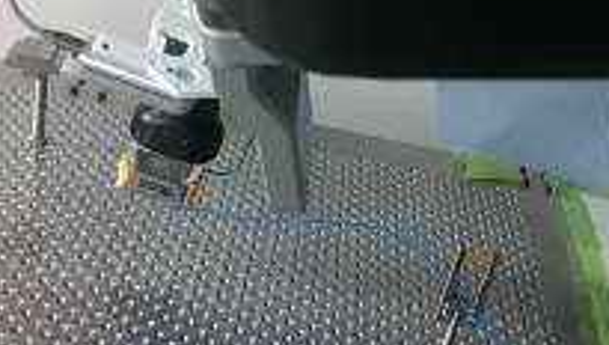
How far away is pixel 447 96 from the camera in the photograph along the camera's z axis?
118.6 centimetres

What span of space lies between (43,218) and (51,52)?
15.2cm

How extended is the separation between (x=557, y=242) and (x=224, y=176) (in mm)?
361

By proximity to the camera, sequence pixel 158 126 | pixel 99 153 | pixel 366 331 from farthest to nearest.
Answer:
pixel 99 153, pixel 366 331, pixel 158 126

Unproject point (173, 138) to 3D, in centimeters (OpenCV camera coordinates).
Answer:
(-10.2, -2.7, 72.7)

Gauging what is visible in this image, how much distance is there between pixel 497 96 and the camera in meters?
1.190

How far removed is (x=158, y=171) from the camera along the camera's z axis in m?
0.763

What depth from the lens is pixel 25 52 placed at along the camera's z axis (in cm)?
84.4

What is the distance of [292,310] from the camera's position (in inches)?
30.77

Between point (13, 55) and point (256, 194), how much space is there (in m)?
0.261

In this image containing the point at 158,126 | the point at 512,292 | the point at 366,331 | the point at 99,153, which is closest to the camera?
the point at 158,126

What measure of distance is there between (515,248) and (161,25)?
0.466 meters

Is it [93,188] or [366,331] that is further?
[93,188]

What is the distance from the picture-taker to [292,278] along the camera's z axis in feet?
2.697

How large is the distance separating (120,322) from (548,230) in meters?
0.481

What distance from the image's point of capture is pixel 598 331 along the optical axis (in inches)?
32.84

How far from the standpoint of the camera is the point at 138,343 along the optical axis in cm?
71.7

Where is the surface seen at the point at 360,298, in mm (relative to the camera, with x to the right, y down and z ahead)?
(51, 114, 815)

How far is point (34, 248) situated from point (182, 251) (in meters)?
0.123

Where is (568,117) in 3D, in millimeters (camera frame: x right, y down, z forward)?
(351, -73, 1171)

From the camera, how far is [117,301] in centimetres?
75.5

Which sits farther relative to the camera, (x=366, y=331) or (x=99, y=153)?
(x=99, y=153)
